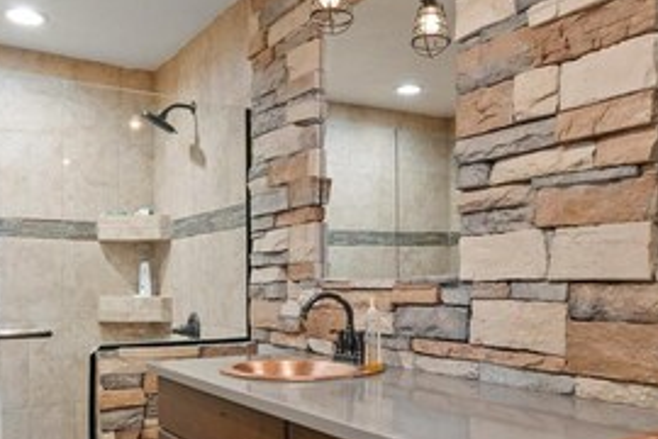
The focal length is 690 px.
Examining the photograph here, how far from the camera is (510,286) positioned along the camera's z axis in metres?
1.67

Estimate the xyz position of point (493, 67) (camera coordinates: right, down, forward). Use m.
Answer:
(0.43, -0.38, 1.77)

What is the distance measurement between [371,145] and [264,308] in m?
0.93

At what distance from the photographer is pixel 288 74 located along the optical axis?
278 centimetres

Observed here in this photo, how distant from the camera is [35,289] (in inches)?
133

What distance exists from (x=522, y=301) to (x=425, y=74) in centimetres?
80

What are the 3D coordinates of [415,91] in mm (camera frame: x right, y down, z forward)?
(277, -383, 2140)

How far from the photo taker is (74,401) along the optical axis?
10.7 ft

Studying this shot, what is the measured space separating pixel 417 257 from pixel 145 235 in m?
2.04

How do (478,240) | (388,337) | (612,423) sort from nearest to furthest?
(612,423) → (478,240) → (388,337)

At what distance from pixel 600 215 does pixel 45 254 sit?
2772 millimetres

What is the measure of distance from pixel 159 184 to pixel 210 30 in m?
0.83

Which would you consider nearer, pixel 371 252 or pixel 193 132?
pixel 371 252

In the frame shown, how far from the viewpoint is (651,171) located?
4.40 feet

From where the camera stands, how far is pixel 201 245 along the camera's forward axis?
3.50 m

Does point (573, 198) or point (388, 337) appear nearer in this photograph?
point (573, 198)

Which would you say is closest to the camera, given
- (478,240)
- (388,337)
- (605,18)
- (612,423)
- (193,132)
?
(612,423)

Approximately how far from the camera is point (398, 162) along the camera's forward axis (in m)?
2.21

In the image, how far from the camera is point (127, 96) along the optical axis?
150 inches

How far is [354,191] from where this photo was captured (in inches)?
94.7

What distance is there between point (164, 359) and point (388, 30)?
5.01 ft

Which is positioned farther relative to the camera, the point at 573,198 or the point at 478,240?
the point at 478,240

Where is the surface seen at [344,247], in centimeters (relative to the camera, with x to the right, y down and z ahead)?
(7, 11, 243)
